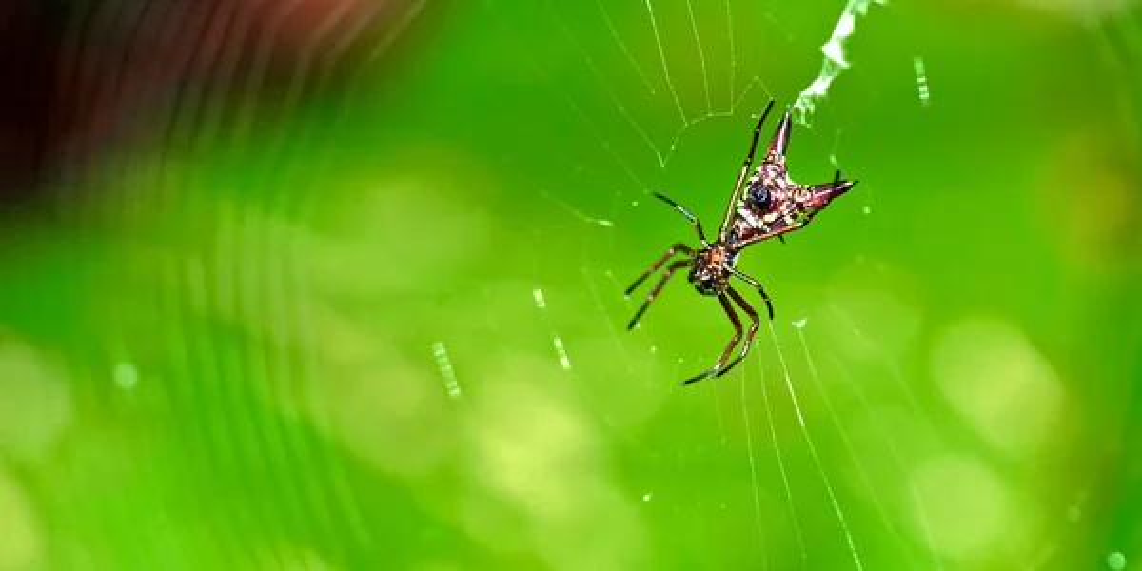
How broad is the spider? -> 0.7 cm
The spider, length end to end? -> 1.6 cm
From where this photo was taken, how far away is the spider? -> 9.8 cm
